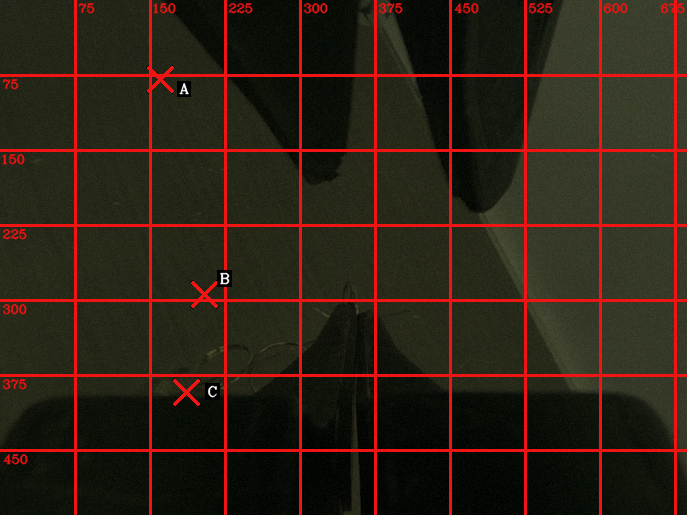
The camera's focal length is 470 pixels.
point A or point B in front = point B
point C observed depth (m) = 0.388
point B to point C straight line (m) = 0.089
